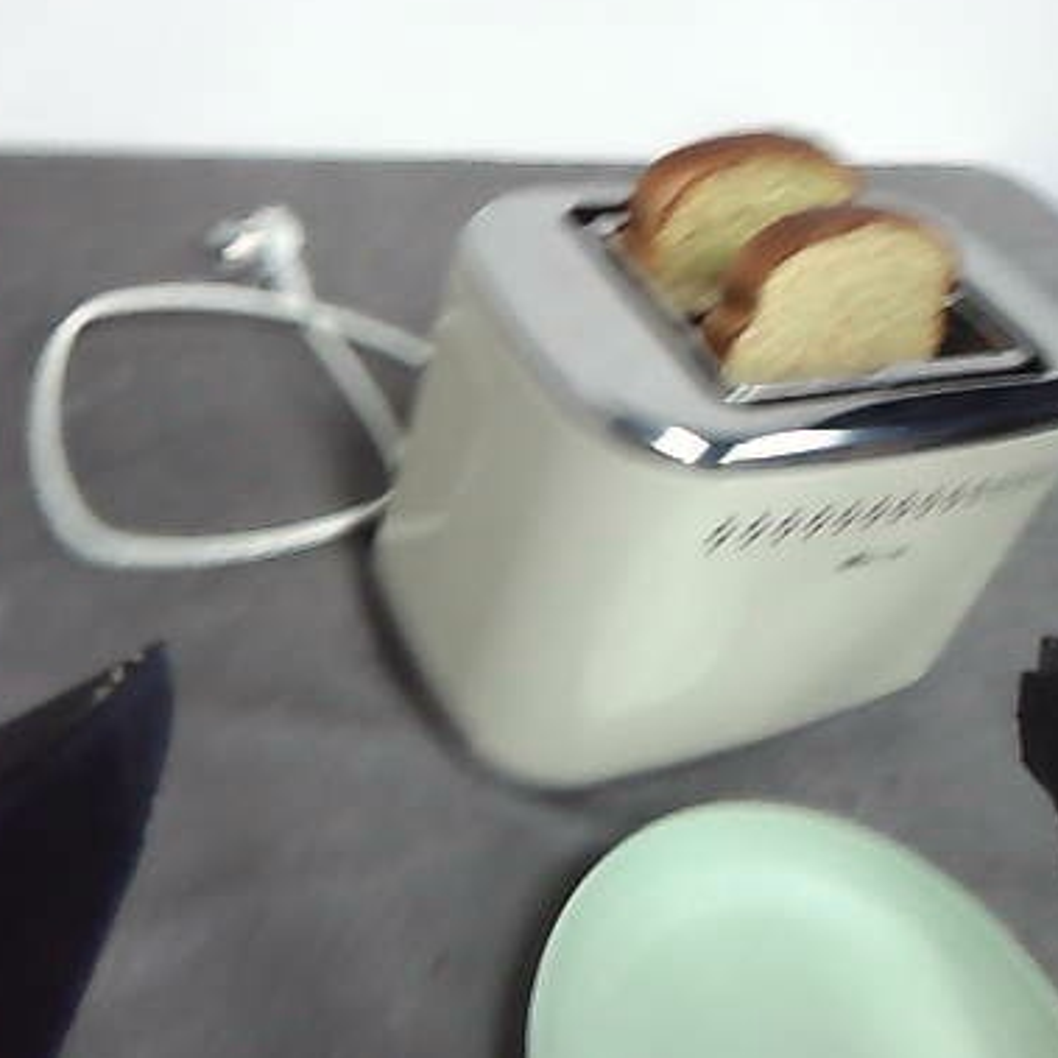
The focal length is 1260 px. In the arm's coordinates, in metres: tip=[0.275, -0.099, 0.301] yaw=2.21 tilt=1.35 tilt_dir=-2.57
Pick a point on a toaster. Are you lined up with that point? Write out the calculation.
Toaster: at (693, 537)
Going straight down, the gripper lands: below the image
Offset right in the image ≈ 0.068 m
Offset up in the image ≈ 0.219 m
Image right, in the arm's axes = (cos(yaw), sin(yaw)) = (cos(2.21), sin(2.21)) = (-0.597, 0.803)
Image up, in the arm's axes = (-sin(yaw), cos(yaw)) = (-0.803, -0.597)
Move = offset right × image right + offset up × image up = 0.068 × (-0.597, 0.803) + 0.219 × (-0.803, -0.597) = (-0.216, -0.076) m
New position = tip + move = (0.275, -0.099) + (-0.216, -0.076) = (0.059, -0.175) m
Length of the move = √((-0.216)² + (-0.076)²) = 0.229 m
Lined up (within 0.02 m)? 0.229 ≥ 0.02, so no
